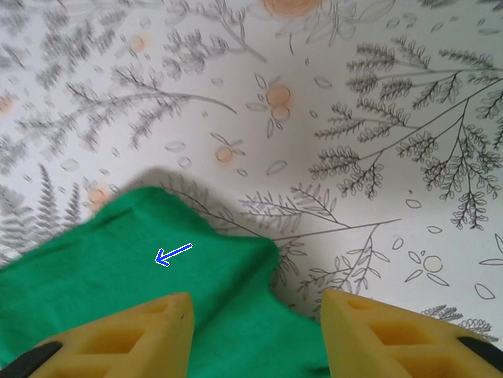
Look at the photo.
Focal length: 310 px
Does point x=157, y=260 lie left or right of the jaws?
left

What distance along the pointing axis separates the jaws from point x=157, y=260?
58 mm

